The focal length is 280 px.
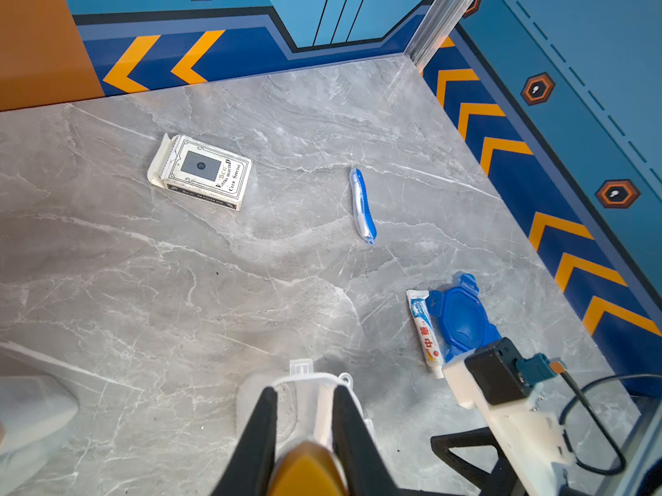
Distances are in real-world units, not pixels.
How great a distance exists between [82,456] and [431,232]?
46.7cm

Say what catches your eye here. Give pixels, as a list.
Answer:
- smooth white gold-capped bottle (306, 466)

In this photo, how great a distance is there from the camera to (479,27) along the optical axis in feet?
1.691

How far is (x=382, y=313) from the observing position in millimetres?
367

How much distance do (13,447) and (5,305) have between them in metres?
0.142

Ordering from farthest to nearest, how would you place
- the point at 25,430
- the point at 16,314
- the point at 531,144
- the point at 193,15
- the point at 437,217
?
the point at 531,144, the point at 437,217, the point at 193,15, the point at 16,314, the point at 25,430

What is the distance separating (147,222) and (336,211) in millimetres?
236

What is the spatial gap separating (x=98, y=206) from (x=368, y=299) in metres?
0.330

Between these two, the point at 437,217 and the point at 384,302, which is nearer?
the point at 384,302

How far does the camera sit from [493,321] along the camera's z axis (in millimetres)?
431

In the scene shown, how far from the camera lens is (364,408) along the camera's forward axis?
320 mm

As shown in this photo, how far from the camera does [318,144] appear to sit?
16.51 inches

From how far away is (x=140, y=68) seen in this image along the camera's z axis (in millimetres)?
336

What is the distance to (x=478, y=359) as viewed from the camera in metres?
0.202

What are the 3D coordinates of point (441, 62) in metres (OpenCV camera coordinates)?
(0.222, -0.355, 0.584)

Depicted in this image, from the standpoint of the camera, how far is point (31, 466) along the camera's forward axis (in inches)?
7.96

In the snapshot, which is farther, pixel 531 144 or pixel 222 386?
pixel 531 144

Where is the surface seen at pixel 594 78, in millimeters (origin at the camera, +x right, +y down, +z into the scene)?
(378, -230, 435)
